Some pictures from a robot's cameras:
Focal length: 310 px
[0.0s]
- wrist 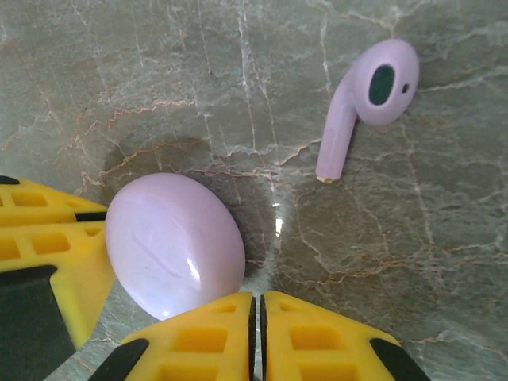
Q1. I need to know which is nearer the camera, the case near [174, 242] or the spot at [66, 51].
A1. case near [174, 242]

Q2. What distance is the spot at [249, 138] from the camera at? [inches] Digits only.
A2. 3.4

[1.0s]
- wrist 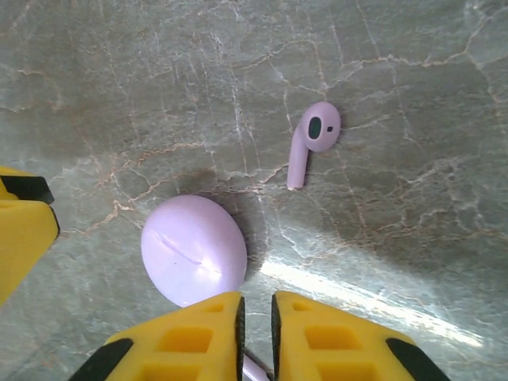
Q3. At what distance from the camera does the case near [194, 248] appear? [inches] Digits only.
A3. 4.7

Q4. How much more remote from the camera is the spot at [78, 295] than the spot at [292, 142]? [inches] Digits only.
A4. 3.7

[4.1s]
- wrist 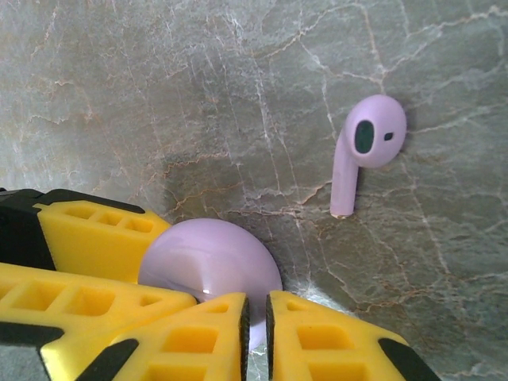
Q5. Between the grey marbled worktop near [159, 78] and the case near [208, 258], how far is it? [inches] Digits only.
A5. 2.9

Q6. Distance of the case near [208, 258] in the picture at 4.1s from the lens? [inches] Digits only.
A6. 3.8

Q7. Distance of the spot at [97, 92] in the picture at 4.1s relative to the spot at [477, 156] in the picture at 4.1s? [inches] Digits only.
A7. 6.3

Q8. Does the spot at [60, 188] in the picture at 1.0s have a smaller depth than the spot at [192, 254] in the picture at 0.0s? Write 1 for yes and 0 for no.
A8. 0

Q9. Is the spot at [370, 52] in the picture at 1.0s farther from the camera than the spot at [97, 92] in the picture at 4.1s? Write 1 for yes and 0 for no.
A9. 0

